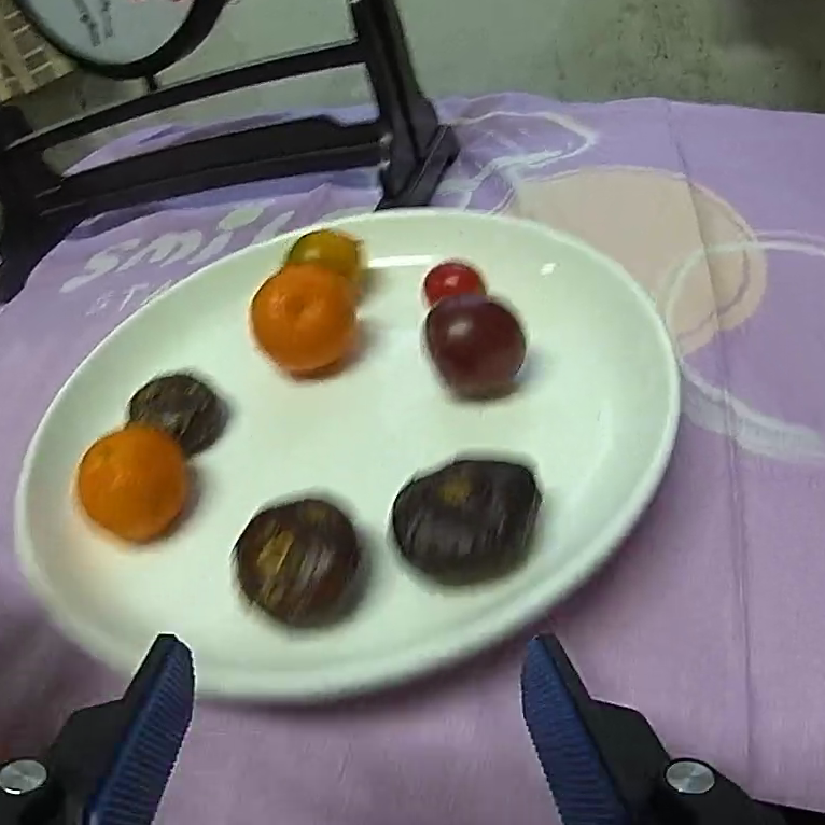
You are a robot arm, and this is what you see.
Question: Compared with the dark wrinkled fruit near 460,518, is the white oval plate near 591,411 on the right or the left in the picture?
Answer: right

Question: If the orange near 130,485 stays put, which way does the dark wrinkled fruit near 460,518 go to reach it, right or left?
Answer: left

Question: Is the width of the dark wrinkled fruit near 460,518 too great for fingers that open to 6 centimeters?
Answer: no

